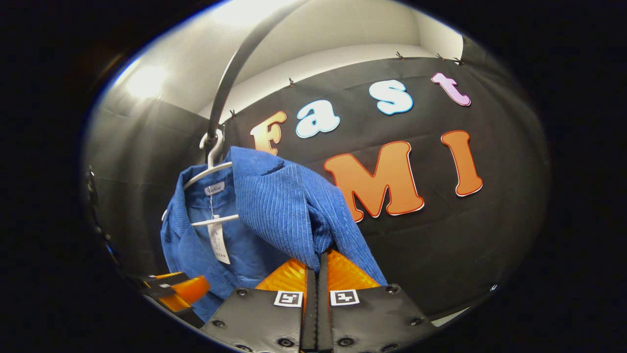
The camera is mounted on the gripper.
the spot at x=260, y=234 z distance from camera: 11.9 centimeters
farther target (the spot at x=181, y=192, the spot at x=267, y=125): The spot at x=267, y=125
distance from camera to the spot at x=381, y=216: 58.8 centimeters
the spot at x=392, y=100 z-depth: 60.6 centimeters
